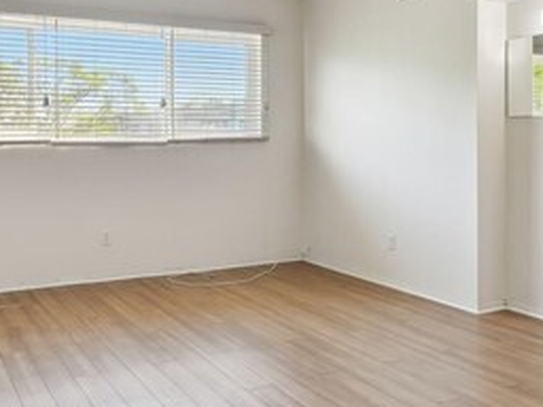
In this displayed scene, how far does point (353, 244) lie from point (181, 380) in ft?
8.88

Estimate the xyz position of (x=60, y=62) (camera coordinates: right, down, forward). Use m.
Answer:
(-1.69, -1.13, 4.59)

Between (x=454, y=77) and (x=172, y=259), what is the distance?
2735mm

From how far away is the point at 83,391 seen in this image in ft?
9.56

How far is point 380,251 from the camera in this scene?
5.20 m

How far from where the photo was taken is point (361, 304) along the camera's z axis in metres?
4.60

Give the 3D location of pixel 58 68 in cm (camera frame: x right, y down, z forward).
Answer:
(-171, -108, 459)

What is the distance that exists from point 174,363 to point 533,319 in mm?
2465

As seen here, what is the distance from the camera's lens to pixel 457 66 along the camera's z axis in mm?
4387

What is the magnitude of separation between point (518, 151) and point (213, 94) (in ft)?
8.19

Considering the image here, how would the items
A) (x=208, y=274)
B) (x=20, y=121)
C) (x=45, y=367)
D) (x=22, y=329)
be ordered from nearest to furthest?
(x=45, y=367) → (x=22, y=329) → (x=20, y=121) → (x=208, y=274)

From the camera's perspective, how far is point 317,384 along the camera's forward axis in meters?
3.13

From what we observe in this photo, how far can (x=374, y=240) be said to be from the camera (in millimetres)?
5263

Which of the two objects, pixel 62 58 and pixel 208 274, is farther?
pixel 208 274

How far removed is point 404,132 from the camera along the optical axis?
489 cm

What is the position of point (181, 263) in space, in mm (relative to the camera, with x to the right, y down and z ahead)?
(-829, 526, 5409)

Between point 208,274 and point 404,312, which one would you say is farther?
point 208,274

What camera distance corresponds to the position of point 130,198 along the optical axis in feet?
16.6

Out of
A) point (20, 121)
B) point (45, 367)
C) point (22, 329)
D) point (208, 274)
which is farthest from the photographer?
point (208, 274)

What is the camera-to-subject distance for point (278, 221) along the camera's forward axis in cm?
596

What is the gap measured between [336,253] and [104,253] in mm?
2085

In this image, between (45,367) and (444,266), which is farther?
(444,266)

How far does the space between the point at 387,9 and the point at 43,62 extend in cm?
277
